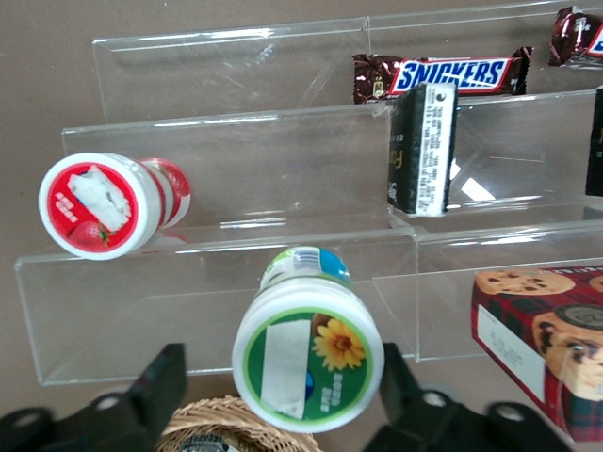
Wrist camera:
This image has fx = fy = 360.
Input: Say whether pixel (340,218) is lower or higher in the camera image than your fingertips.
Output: Higher.
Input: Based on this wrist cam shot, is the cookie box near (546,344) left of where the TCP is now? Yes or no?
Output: No.
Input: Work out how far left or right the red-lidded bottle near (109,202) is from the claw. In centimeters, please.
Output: 8.8 left
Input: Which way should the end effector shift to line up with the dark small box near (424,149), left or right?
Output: right
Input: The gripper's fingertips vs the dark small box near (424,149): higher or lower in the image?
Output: Lower.
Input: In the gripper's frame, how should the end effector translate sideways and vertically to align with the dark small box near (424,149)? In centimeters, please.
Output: 7.6 right, 9.0 up
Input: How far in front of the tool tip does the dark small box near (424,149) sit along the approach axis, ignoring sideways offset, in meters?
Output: 0.061
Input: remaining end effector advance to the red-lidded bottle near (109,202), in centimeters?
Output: 3.2
